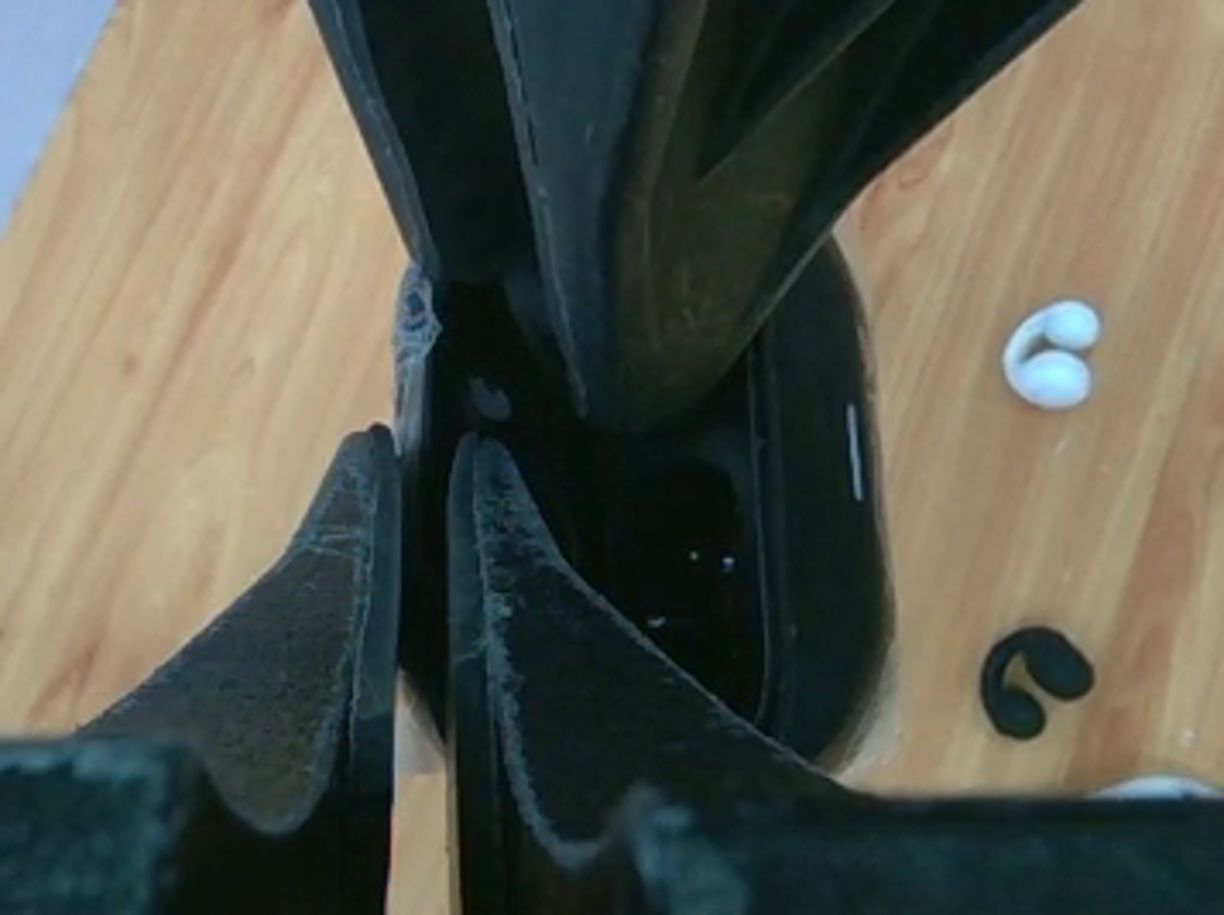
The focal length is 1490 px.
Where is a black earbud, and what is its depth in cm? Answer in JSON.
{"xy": [1057, 666], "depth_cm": 34.9}
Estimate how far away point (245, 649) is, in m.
0.091
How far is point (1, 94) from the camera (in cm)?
58.4
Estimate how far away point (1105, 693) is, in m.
0.347
